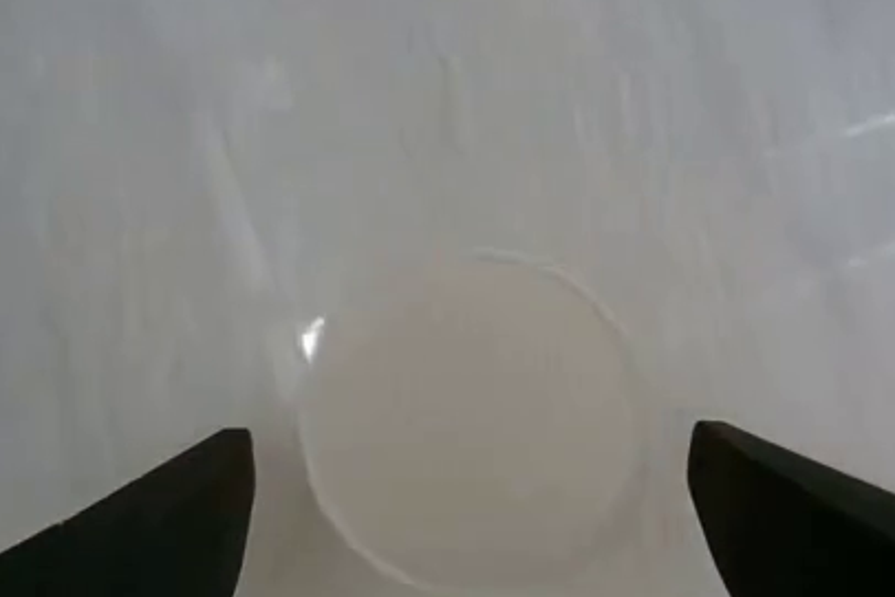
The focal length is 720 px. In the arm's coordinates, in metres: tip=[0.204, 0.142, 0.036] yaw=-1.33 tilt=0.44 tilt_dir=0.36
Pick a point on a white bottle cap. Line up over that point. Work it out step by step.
White bottle cap: at (468, 417)
Where the gripper would land: (489, 464)
Gap right in the picture: about -0.003 m
Gap up in the picture: about 0.007 m
Picture right, in the arm's axes = (cos(yaw), sin(yaw)) = (cos(-1.33), sin(-1.33)) = (0.238, -0.971)
Picture up, in the arm's axes = (-sin(yaw), cos(yaw)) = (0.971, 0.238)
Move = gap right * picture right + gap up * picture up = -0.003 * (0.238, -0.971) + 0.007 * (0.971, 0.238) = (0.006, 0.005) m
Goal = tip + move = (0.204, 0.142) + (0.006, 0.005) = (0.210, 0.147) m
Length of the move = sqrt(0.006^2 + 0.005^2) = 0.008 m
Lined up before the move (within 0.02 m)? 0.008 < 0.02, so yes
